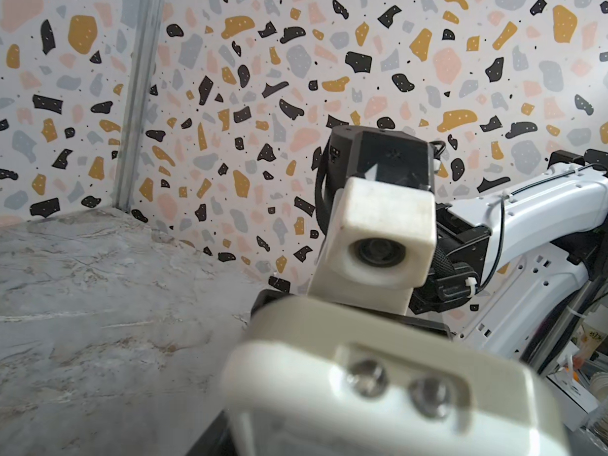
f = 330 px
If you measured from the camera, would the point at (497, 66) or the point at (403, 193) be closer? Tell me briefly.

The point at (403, 193) sits closer.

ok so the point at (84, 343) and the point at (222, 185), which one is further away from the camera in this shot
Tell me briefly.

The point at (222, 185) is further away.

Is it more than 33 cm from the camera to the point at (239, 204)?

Yep.

